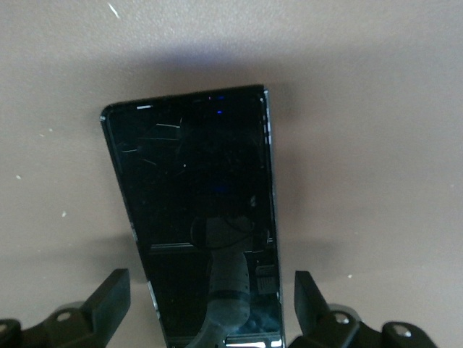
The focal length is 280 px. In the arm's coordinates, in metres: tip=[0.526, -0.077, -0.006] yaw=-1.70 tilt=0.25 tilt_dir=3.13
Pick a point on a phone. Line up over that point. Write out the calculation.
Phone: pixel (199, 218)
Where the gripper would land: (214, 277)
Error right in the image ≈ -0.005 m
Error up in the image ≈ 0.052 m
Image right, in the arm's axes = (cos(yaw), sin(yaw)) = (cos(-1.70), sin(-1.70)) = (-0.129, -0.992)
Image up, in the arm's axes = (-sin(yaw), cos(yaw)) = (0.992, -0.129)
Move = error right × image right + error up × image up = -0.005 × (-0.129, -0.992) + 0.052 × (0.992, -0.129) = (0.052, -0.002) m
Goal = tip + move = (0.526, -0.077) + (0.052, -0.002) = (0.578, -0.079) m
Distance to move = √(0.052² + (-0.002)²) = 0.052 m
Lined up to begin with (within 0.02 m)? 0.052 ≥ 0.02, so no
